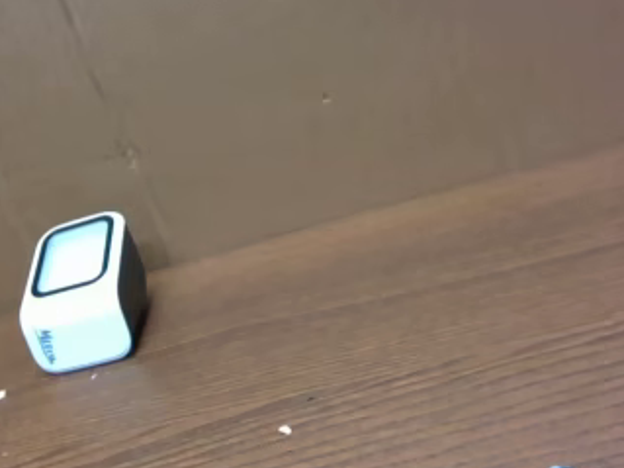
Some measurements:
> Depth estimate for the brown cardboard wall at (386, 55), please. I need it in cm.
about 57.9 centimeters
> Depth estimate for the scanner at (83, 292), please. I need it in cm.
about 49.0 centimeters
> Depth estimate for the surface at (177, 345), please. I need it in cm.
about 50.2 centimeters
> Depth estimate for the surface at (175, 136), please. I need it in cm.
about 60.0 centimeters
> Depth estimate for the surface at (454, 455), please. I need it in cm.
about 33.2 centimeters
